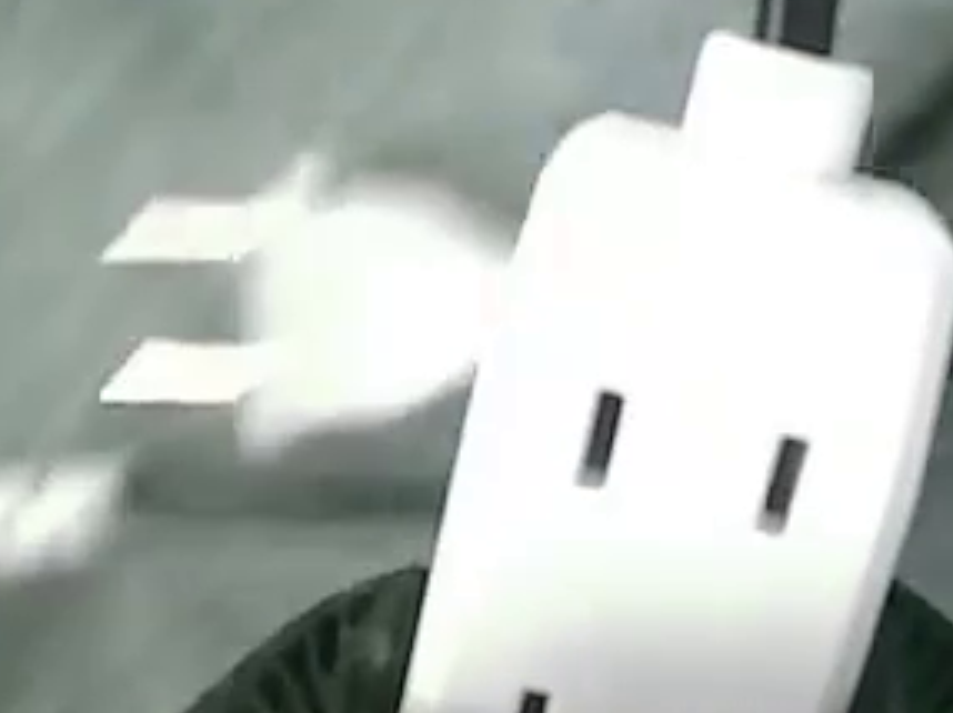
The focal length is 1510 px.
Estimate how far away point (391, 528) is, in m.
0.16
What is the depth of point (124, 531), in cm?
16.6
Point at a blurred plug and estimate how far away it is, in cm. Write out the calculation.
Pixel: (311, 301)
Endpoints: (262, 451), (329, 158)
Span in pixels = √((329 − 262)² + (451 − 158)²) = 301 px
Actual span ≈ 3.2 cm
Depth = focal length × actual span ÷ span in pixels = 1510 × 3.2 ÷ 301 = 16.1 cm
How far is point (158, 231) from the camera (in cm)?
16.3
